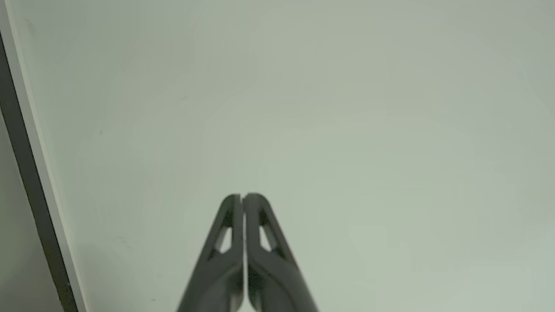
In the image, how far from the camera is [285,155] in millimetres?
749

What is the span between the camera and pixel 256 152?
741 millimetres

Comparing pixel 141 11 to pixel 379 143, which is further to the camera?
pixel 379 143

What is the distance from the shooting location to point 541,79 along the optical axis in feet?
2.357

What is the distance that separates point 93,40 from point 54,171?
0.300 m

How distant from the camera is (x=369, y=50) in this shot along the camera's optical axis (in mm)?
675

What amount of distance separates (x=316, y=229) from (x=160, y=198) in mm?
363

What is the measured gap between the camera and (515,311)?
0.981m

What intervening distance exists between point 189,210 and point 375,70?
0.479 m

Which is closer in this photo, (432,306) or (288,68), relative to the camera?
(288,68)

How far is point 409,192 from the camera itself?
805 millimetres

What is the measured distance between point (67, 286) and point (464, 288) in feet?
3.315

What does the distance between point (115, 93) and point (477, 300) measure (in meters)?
1.011

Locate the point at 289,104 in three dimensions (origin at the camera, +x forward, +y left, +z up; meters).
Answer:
(0.706, -0.023, 0.098)

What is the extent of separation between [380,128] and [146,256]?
60.6 centimetres

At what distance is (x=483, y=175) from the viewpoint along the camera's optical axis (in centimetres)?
79.9

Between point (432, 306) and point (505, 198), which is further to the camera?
point (432, 306)

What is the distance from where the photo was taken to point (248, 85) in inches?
26.88

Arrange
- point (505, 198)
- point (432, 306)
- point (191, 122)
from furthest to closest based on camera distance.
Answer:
point (432, 306)
point (505, 198)
point (191, 122)

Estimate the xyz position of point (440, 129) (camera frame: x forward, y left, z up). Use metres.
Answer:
(0.750, -0.321, 0.050)

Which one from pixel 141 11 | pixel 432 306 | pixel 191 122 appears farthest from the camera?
pixel 432 306

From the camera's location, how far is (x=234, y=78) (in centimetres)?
67.5

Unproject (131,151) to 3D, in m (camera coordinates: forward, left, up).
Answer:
(0.716, 0.302, 0.010)
